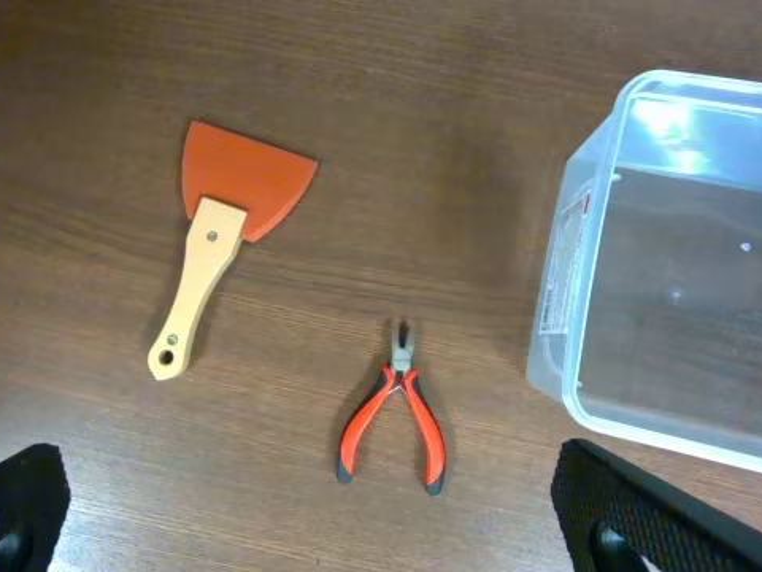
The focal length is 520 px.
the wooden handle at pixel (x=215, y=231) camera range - 35.8cm
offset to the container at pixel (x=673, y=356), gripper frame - Right: 23.9cm / down: 11.8cm / forward: 21.4cm
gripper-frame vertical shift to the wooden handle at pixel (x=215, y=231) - Down: 5.1cm
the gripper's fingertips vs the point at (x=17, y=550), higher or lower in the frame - Higher
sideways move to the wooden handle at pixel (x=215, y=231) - Left: 6.8cm
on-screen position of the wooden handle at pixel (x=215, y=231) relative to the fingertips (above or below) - Above
